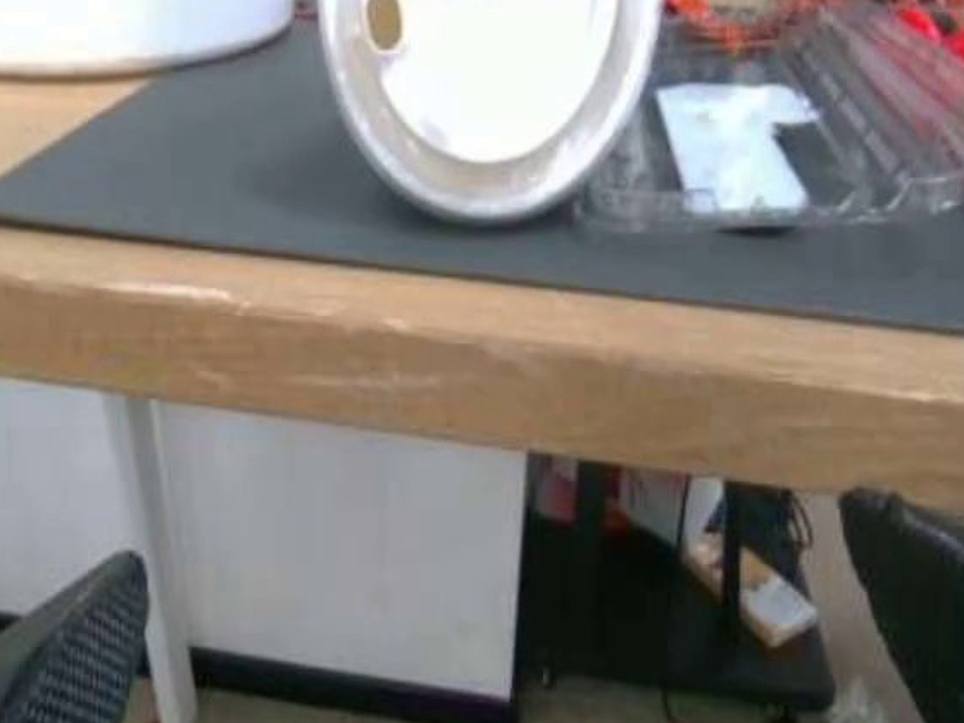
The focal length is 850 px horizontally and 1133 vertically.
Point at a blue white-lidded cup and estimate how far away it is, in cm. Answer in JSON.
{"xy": [488, 21], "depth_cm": 21.3}
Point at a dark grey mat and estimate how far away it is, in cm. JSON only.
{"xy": [214, 175], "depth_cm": 27.1}
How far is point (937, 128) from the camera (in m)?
0.236
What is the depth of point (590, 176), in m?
0.233
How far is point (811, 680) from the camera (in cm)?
111.1
